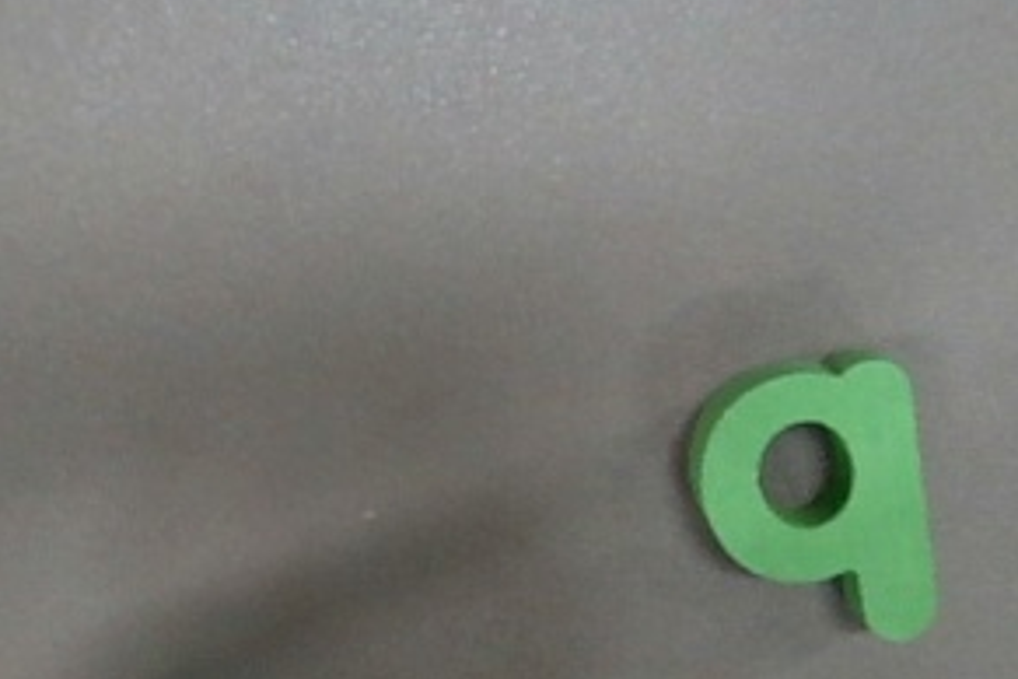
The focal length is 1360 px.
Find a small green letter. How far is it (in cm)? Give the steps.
Position in the image: (865, 537)
Endpoints: (709, 518), (921, 493)
Apparent span = sqrt((921 - 709)^2 + (518 - 493)^2) = 213 px
Real span ≈ 2.3 cm
Depth = focal length * real span / apparent span = 1360 * 2.3 / 213 = 14.7 cm
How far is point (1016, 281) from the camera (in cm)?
15.0
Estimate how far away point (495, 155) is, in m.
0.147
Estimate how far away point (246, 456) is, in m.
0.153
